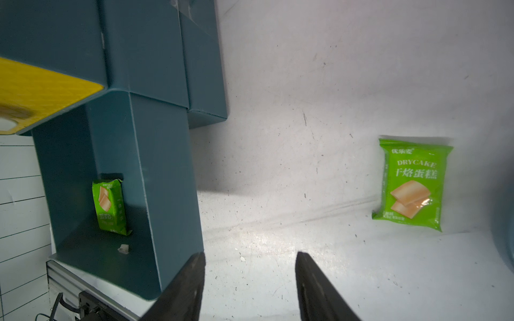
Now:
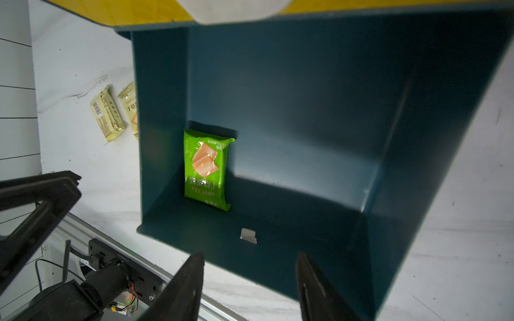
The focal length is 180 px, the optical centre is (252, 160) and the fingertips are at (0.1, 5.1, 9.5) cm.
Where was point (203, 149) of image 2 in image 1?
[102, 191]
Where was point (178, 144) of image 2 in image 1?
[88, 193]
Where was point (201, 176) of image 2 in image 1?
[105, 211]
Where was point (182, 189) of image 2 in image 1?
[98, 224]
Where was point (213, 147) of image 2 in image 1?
[106, 188]
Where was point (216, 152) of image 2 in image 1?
[107, 191]
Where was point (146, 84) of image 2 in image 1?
[45, 159]
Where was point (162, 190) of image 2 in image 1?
[75, 227]
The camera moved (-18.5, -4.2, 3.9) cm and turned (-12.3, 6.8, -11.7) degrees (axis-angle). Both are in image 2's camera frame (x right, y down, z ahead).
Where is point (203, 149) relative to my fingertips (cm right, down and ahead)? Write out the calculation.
Match in image 1: (102, 191)
Lens distortion: small
Without the rotation = (102, 191) rotated by (12.3, -6.8, 11.7) degrees = (61, 116)
Disparity in x = 61 - 203 = -142 px
Pixels from centre = 61 - 252 = -191 px
Depth = (focal length * move right - pixels from centre * move ahead) / disparity = (180 * (-18.5) - (-191) * 3.9) / (-142) = (-3330 - (-744.9)) / (-142) = -2585.1 / (-142) = 18.2 cm
Right of the camera = (x - centre x) * depth / focal length = (203 - 252) * 18.2 / 180 = -5.0 cm
Down from the camera = (y - centre y) * depth / focal length = (149 - 160) * 18.2 / 180 = -1.1 cm
Offset = (right, down, depth) - fingertips = (-5.0, -1.1, 18.2) - (0.1, 5.1, 9.5) = (-5.1, -6.2, 8.7) cm
Between the fingers? no
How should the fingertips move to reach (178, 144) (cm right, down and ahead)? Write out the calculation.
Match in image 1: (88, 193)
Lens distortion: small
Without the rotation = (88, 193) rotated by (12.3, -6.8, 11.7) degrees = (43, 115)
Disparity in x = 43 - 178 = -135 px
Pixels from centre = 43 - 252 = -209 px
Depth = (focal length * move right - pixels from centre * move ahead) / disparity = (180 * (-18.5) - (-209) * 3.9) / (-135) = (-3330 - (-815.1)) / (-135) = -2514.9 / (-135) = 18.6 cm
Right of the camera ≈ -7.7 cm
Down from the camera ≈ -1.5 cm
Offset = (right, down, depth) - fingertips = (-7.7, -1.5, 18.6) - (0.1, 5.1, 9.5) = (-7.8, -6.6, 9.1) cm
Between the fingers? no
